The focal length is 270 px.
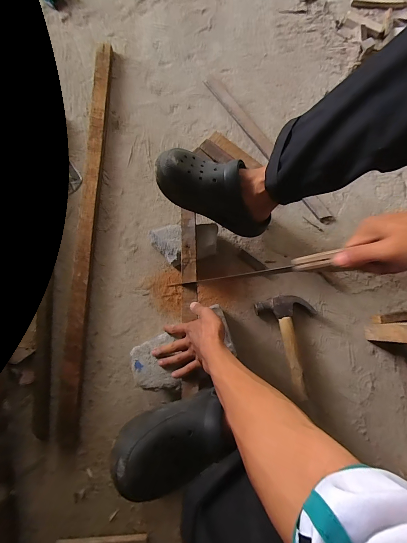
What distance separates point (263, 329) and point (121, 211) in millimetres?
442

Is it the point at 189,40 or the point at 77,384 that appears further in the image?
the point at 189,40

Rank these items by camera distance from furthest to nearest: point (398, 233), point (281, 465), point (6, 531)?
point (6, 531)
point (398, 233)
point (281, 465)

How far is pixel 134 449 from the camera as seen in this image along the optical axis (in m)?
0.368

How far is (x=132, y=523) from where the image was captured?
54.0cm

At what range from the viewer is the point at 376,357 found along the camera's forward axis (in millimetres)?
591

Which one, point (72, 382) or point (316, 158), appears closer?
point (316, 158)

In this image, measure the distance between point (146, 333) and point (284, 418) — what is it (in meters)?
0.421

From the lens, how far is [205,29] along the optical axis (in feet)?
2.459

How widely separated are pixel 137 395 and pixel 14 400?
260 mm

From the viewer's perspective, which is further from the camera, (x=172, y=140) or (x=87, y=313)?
(x=172, y=140)

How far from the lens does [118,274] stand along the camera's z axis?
2.099ft

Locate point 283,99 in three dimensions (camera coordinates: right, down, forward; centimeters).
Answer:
(21.2, -45.9, 71.8)

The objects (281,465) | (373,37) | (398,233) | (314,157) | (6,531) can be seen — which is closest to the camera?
(281,465)

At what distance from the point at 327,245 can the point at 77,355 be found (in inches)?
24.30

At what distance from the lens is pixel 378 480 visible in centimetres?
16.4

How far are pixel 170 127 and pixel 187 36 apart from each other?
281 millimetres

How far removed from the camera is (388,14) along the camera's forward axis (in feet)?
2.432

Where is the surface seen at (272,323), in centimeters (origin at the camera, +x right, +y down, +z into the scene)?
(15.4, 11.6, 60.3)

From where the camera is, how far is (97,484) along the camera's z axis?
1.814 ft

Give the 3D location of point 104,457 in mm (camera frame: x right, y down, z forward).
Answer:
(-207, 390, 564)

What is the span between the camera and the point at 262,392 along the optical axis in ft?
0.953

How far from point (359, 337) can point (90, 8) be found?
1143 mm
